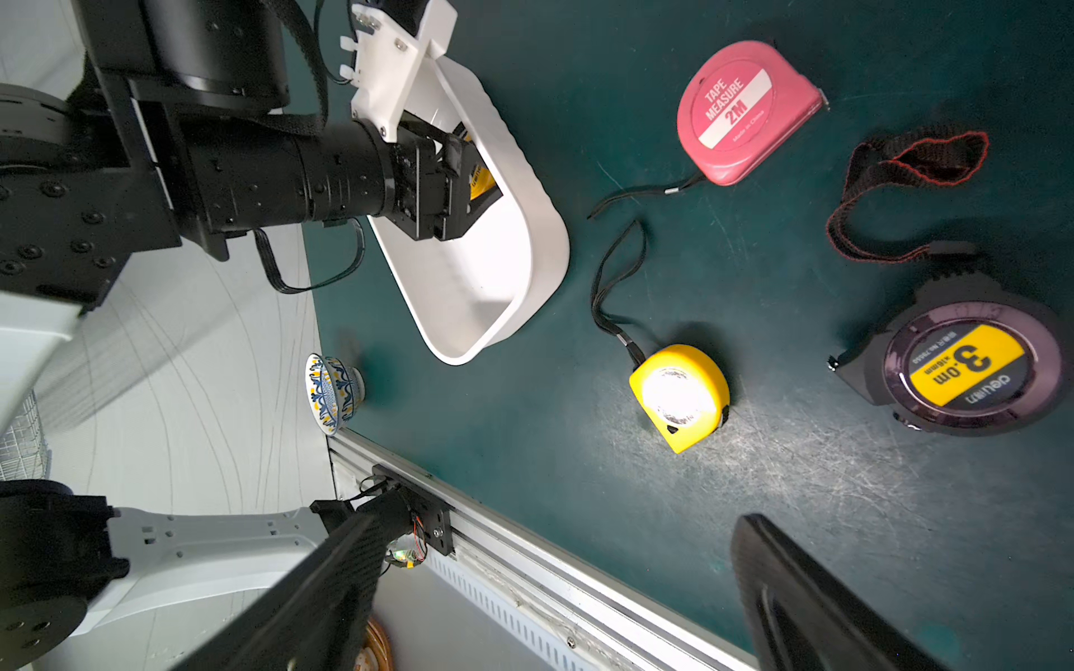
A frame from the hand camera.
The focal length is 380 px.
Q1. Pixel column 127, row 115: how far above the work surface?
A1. 23.8 centimetres

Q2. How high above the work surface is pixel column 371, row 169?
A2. 13.2 centimetres

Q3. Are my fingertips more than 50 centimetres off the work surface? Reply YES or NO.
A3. NO

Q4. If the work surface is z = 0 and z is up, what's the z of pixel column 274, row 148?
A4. 18.2 centimetres

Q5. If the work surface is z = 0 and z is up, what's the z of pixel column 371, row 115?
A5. 12.8 centimetres

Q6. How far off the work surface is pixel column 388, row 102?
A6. 12.4 centimetres

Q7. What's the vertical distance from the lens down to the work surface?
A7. 25.8 centimetres

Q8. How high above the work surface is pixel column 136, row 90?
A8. 23.4 centimetres

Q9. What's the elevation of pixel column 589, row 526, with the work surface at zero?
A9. 0.0 centimetres

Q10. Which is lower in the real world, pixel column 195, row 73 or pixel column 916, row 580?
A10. Pixel column 916, row 580

